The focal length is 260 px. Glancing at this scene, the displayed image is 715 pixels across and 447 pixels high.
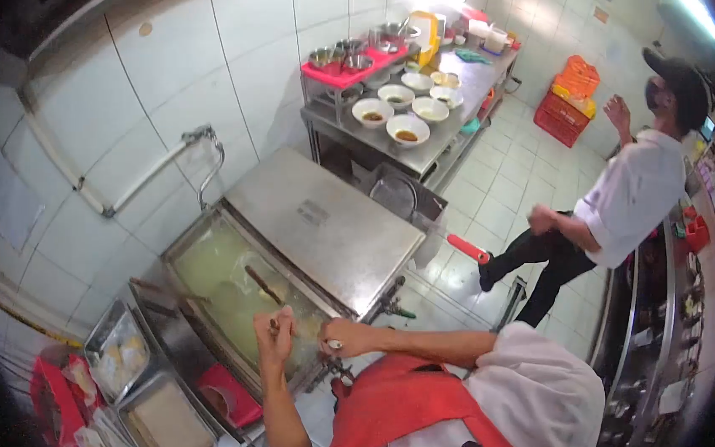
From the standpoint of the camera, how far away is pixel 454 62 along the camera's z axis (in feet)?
4.17

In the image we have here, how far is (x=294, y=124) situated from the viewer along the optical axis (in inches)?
41.72

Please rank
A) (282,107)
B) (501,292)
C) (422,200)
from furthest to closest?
(501,292) > (282,107) > (422,200)

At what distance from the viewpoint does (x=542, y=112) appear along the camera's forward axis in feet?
7.17

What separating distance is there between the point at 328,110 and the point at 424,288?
3.783 ft

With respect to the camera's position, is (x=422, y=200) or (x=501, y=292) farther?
(x=501, y=292)

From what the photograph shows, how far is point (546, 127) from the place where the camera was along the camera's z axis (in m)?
2.22

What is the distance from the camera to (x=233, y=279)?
70.2cm

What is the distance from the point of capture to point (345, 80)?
879 millimetres

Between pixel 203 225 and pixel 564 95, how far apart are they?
3.12 metres

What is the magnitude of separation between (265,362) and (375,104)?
97.1cm

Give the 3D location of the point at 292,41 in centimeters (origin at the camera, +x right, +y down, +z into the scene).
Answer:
(-25.0, -68.1, 77.6)

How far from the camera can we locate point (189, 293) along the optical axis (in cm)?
68.4

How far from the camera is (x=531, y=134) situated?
216.8 cm

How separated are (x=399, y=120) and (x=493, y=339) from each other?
31.36 inches

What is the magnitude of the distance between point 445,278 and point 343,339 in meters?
1.24

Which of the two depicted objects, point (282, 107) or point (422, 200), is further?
point (282, 107)

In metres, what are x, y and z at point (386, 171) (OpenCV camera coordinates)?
(0.106, -0.185, 0.916)

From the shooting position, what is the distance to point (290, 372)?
63.2 cm

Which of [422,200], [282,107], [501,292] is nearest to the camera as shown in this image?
[422,200]

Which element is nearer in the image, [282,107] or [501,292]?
[282,107]

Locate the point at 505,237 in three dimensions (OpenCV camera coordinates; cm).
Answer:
(106.8, 11.8, 164.8)

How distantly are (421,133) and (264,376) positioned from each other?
0.90 m
